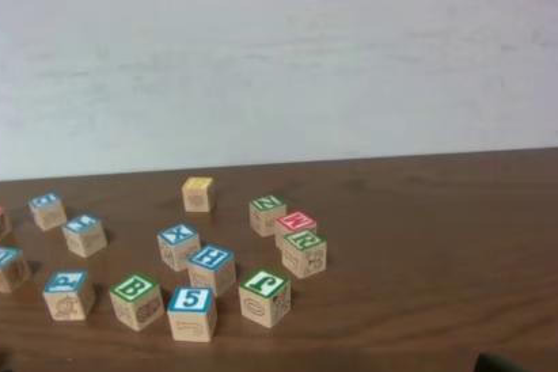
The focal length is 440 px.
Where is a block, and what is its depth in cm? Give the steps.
Position in the image: (265, 289)
Edges: (264, 269), (264, 326)
Size in the image = 326 - 269 = 57 px
True size ≈ 4.5 cm
Depth = focal length · true size / size in the image = 440 · 4.5 / 57 = 34.7 cm
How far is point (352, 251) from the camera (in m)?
0.422
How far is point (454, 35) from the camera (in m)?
0.518
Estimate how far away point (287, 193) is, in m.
0.532
